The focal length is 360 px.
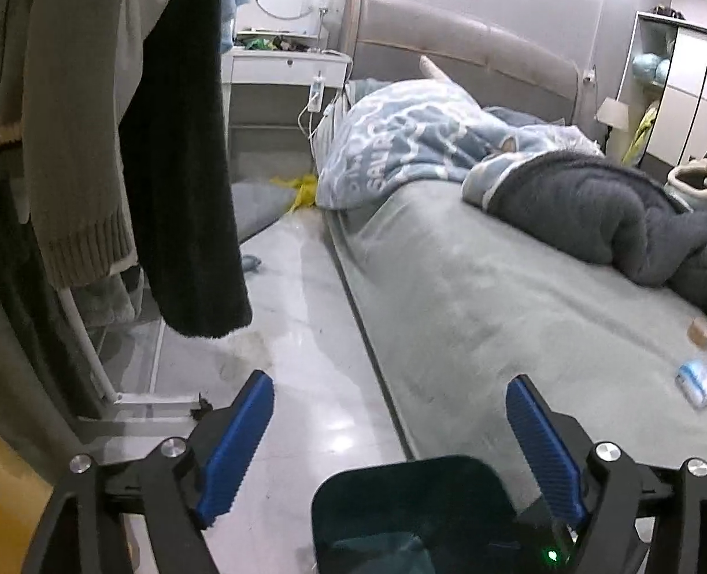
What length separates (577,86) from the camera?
1.679m

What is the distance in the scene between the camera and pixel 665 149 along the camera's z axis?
1630mm

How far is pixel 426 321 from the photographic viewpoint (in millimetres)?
554

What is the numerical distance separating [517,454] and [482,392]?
0.093m

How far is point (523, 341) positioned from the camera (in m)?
0.368

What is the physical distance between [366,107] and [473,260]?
0.741 meters

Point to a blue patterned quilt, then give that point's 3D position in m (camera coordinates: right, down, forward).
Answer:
(403, 143), at (0.108, -0.325, 0.755)

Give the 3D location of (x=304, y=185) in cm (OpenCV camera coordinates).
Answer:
(-22.2, -44.6, 151.7)

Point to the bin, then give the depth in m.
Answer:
(368, 484), 0.371 m

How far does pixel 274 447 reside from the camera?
0.644 meters

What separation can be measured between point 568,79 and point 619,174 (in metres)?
1.767

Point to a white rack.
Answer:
(96,363)

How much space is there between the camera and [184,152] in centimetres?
34.0

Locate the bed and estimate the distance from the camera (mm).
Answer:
[478,305], 446 mm

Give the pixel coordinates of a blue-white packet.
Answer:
(698, 380)

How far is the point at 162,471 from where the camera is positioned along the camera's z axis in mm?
67

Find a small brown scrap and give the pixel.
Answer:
(699, 332)

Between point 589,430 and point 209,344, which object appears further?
point 209,344

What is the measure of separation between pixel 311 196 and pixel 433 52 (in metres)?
0.933

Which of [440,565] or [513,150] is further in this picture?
[513,150]

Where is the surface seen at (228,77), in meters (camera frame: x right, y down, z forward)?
(-0.528, -0.836, 1.196)

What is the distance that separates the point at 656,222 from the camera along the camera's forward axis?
1.528ft

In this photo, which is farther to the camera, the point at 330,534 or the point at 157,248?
the point at 330,534
